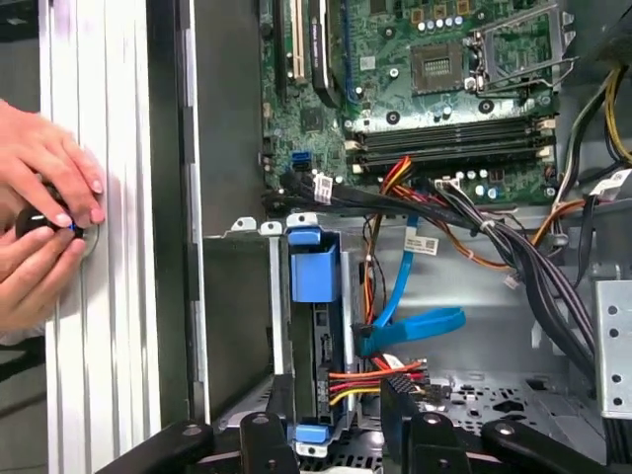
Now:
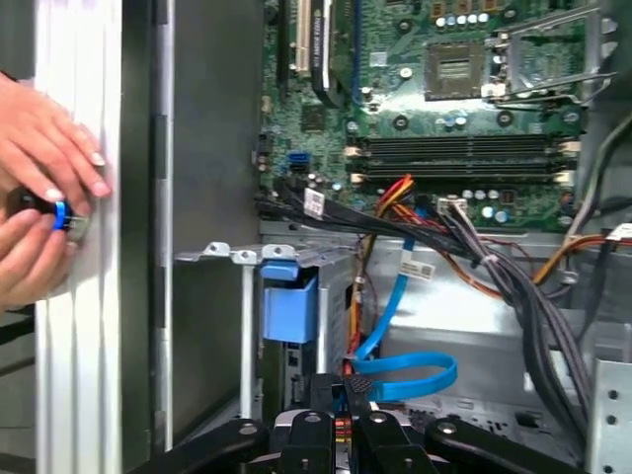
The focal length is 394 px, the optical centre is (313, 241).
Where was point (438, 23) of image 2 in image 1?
[420, 27]
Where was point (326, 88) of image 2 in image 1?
[326, 86]
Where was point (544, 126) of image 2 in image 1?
[522, 110]
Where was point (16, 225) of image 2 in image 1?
[29, 242]
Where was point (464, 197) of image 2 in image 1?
[457, 177]
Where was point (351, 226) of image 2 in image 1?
[358, 207]
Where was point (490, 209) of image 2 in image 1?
[481, 188]
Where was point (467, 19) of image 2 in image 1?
[444, 22]
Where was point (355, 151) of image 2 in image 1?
[354, 144]
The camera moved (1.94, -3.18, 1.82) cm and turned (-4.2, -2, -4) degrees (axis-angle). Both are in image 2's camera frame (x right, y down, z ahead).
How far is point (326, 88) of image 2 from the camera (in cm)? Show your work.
In image 1: (326, 86)
Lens distortion: small
With the camera's turn undone = (326, 86) rotated by (4.2, 2, 4) degrees = (353, 53)
Parallax in y = 53 − 88 = -35 px
Pixels from centre = 53 − 241 = -188 px
Depth = (focal length × move down − pixels from centre × move ahead) / parallax = (394 × (-3.18) − (-188) × 1.82) / (-35) = (-1252.92 − (-342.16)) / (-35) = -910.76 / (-35) = 26.0 cm
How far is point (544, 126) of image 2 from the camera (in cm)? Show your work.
In image 1: (522, 110)
Lens distortion: small
With the camera's turn undone = (522, 110) rotated by (4.2, 2, 4) degrees = (556, 90)
Parallax in y = 90 − 126 = -36 px
Pixels from centre = 90 − 241 = -151 px
Depth = (focal length × move down − pixels from centre × move ahead) / parallax = (394 × (-3.18) − (-151) × 1.82) / (-36) = (-1252.92 − (-274.82)) / (-36) = -978.1 / (-36) = 27.2 cm
